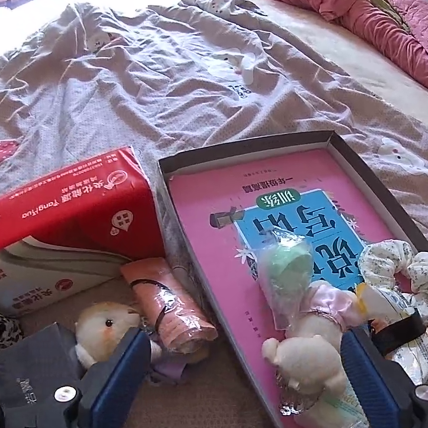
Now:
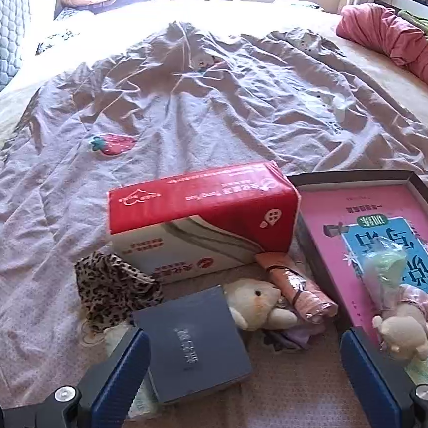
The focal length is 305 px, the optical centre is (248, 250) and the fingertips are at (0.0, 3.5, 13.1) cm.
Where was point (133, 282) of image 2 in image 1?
out of view
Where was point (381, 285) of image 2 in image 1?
[275, 294]
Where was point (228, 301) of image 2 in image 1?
[77, 336]
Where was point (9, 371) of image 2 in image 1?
out of view
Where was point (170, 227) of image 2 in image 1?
[6, 255]
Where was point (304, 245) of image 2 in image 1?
[183, 245]
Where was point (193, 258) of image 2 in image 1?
[48, 282]
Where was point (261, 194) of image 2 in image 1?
[103, 194]
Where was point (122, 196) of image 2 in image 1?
out of view
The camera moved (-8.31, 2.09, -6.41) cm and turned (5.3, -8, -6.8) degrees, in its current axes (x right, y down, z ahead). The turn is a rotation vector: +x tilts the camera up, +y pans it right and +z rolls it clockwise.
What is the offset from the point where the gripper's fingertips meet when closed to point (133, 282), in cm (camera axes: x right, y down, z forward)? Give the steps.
In image 1: out of view, so can't triangulate
Depth: about 23.3 cm
Right of the camera: about -9.2 cm
Down from the camera: about 2.5 cm
From the fingertips = (right, down, depth) - fingertips = (-9.2, 2.5, 23.3) - (0.0, 3.5, 13.1) = (-9.2, -1.0, 10.2) cm
Between the fingers? no
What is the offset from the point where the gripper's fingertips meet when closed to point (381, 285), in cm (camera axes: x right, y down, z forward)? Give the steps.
In image 1: (275, 294)
Lens distortion: too large to triangulate
Depth: about 26.3 cm
Right of the camera: about 12.4 cm
Down from the camera: about 3.3 cm
From the fingertips = (right, down, depth) - fingertips = (12.4, 3.3, 26.3) - (0.0, 3.5, 13.1) = (12.4, -0.2, 13.2) cm
Between the fingers? no
